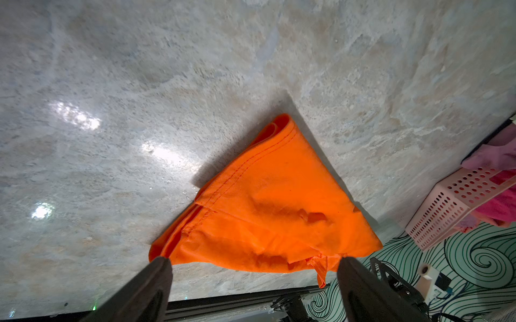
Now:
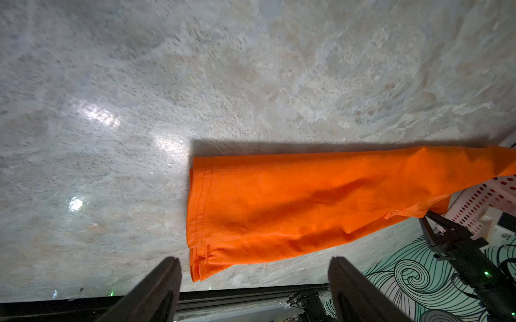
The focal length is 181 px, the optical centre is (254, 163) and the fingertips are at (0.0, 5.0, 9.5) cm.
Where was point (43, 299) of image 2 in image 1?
[24, 316]
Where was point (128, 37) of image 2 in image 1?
[142, 74]
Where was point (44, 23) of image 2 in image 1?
[67, 62]
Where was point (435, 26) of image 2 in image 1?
[396, 69]
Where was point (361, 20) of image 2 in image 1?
[338, 63]
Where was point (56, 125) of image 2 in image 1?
[64, 147]
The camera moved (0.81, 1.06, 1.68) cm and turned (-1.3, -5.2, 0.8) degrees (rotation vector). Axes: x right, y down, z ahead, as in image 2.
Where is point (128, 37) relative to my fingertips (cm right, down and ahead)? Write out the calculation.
In image 1: (142, 74)
Lens distortion: small
Without the rotation = (142, 74) rotated by (1.3, 5.2, -0.8) degrees = (161, 75)
Disparity in y = 75 − 37 = 38 px
Pixels from centre = 75 − 163 = -88 px
Depth = (focal length × move down − pixels from centre × move ahead) / disparity = (181 × 1.06 − (-88) × 1.68) / 38 = (191.86 − (-147.84)) / 38 = 339.7 / 38 = 8.9 cm
Right of the camera ≈ -6.2 cm
Down from the camera ≈ -5.9 cm
Offset = (right, down, depth) − fingertips = (-6.2, -5.9, 8.9) − (0.0, 5.0, 9.5) = (-6.2, -10.9, -0.6) cm
If I closed now, would that point be between the fingertips? no
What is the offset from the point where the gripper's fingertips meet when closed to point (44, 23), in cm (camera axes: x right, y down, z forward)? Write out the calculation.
In image 1: (67, 62)
Lens distortion: small
Without the rotation = (67, 62) rotated by (1.3, 5.2, -0.8) degrees = (95, 68)
Disparity in x = 95 − 44 = 51 px
Pixels from centre = 95 − 254 = -159 px
Depth = (focal length × move right − pixels from centre × move ahead) / disparity = (181 × 0.81 − (-159) × 1.68) / 51 = (146.61 − (-267.12)) / 51 = 413.73 / 51 = 8.1 cm
Right of the camera ≈ -9.4 cm
Down from the camera ≈ -6.0 cm
Offset = (right, down, depth) − fingertips = (-9.4, -6.0, 8.1) − (0.0, 5.0, 9.5) = (-9.4, -11.0, -1.4) cm
If I closed now, would that point be between the fingertips? no
